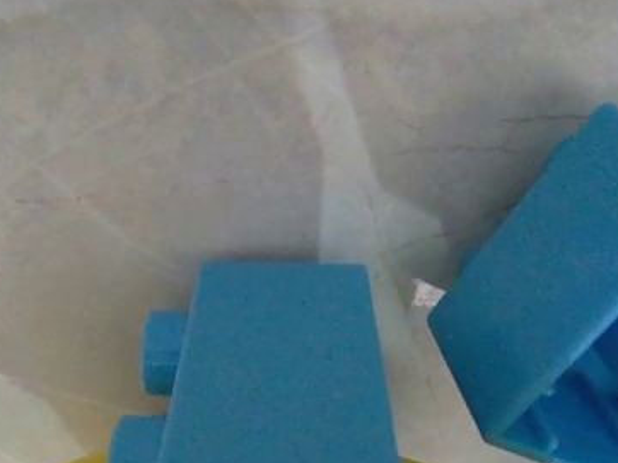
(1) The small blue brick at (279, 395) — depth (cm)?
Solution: 5.9 cm
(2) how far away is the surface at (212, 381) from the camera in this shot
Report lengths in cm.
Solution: 6.0 cm
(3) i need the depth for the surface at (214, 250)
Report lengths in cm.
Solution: 7.8 cm
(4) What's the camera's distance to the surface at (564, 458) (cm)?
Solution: 6.9 cm
